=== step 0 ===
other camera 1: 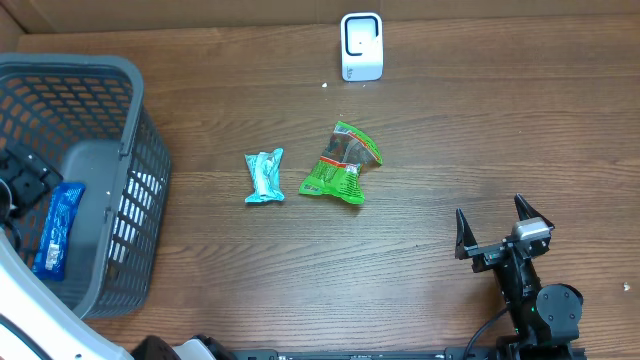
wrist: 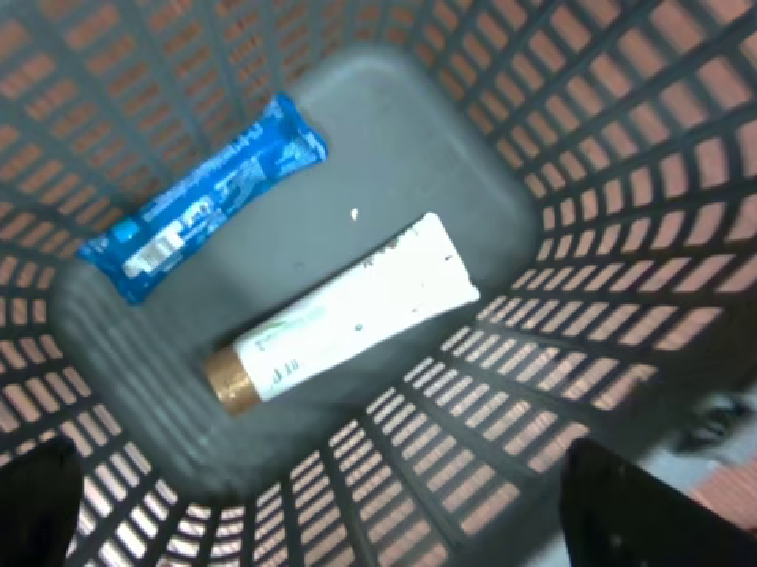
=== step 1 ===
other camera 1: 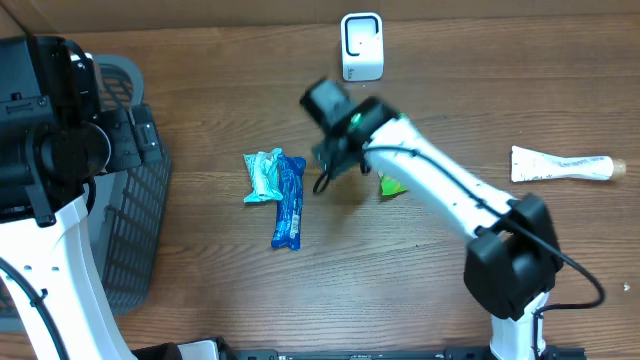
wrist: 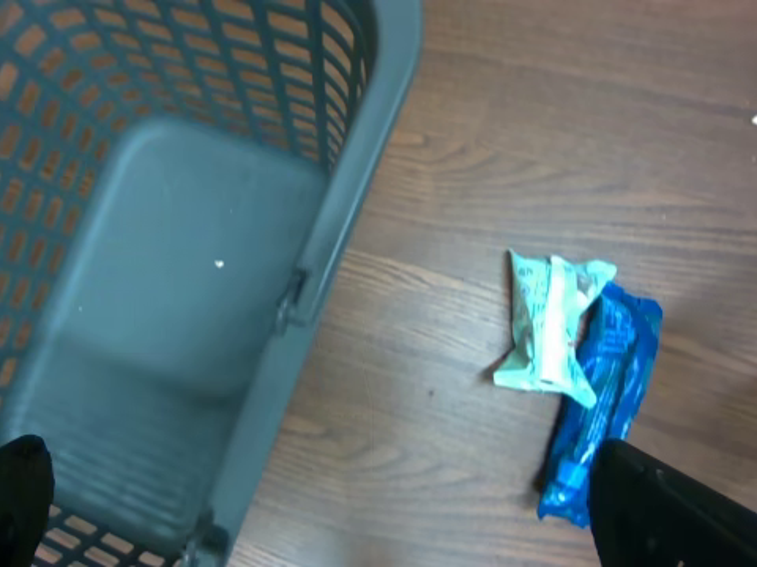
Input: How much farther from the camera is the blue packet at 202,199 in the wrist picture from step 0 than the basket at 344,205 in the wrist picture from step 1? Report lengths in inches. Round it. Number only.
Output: 7
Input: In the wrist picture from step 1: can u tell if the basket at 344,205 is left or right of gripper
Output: right
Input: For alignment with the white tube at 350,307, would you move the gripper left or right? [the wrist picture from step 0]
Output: right
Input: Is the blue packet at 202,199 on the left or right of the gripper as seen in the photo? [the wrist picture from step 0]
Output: left
